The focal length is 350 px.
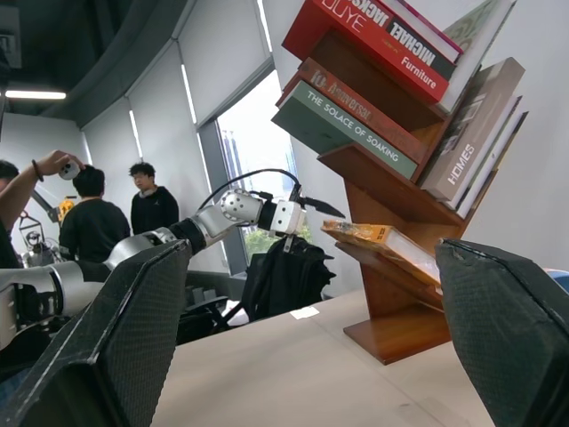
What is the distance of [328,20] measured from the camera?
1.493 ft

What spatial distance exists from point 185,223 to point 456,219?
42.1 cm

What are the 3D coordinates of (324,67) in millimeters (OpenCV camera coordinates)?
(66, -215, 515)

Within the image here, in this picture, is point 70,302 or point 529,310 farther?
point 70,302

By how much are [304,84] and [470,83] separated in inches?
10.38

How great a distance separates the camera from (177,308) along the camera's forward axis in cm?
9.0

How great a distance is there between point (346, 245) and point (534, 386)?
0.555 m

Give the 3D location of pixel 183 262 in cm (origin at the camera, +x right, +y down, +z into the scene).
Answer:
(-2.7, 1.4, 9.7)

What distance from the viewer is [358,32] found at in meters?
0.452

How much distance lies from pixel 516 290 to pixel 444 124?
50.1 centimetres

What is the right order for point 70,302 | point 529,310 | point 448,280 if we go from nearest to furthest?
point 529,310 → point 448,280 → point 70,302

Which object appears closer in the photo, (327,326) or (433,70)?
(433,70)

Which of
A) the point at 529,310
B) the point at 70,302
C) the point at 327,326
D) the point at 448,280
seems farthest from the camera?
the point at 327,326

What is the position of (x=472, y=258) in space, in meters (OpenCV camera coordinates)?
(0.045, 0.011, 0.081)

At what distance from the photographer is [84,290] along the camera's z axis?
43.2 cm

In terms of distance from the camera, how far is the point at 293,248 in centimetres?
54.7

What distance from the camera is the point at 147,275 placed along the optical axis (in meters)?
0.073

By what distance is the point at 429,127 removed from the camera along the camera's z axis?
1.761 feet

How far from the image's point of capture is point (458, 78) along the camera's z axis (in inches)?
19.36

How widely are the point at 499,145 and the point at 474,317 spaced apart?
1.770 feet

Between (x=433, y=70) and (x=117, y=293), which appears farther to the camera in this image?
(x=433, y=70)

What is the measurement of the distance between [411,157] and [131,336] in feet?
1.623

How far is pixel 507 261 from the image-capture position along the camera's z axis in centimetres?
7.3
